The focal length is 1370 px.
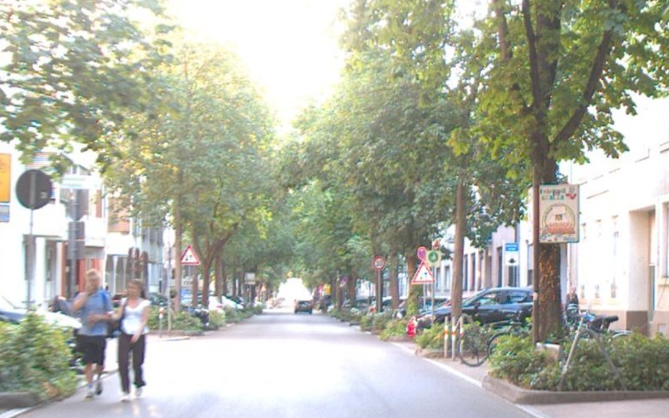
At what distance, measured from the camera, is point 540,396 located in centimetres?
1909

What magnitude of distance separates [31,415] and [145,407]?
5.62 ft

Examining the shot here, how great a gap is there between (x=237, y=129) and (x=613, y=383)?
107 ft

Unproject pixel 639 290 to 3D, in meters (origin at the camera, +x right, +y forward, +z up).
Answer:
(9.06, 40.28, -2.31)

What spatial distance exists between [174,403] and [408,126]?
14.1 meters

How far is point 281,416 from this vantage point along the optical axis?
17147mm

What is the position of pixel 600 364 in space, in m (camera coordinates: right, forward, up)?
(4.15, 21.19, -2.31)

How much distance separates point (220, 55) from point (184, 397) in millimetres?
29859

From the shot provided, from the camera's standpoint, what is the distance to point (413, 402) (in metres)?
20.0

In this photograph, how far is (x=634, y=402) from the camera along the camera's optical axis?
18.9 metres

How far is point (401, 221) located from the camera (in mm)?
45866

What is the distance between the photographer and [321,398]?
2036 cm

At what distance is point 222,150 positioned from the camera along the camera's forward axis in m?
49.8

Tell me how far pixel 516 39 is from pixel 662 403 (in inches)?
227

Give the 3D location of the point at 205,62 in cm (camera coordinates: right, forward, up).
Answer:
(-454, 4926, 492)

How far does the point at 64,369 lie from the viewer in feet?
69.3

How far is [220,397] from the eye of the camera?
66.4 feet

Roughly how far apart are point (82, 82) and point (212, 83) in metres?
30.9
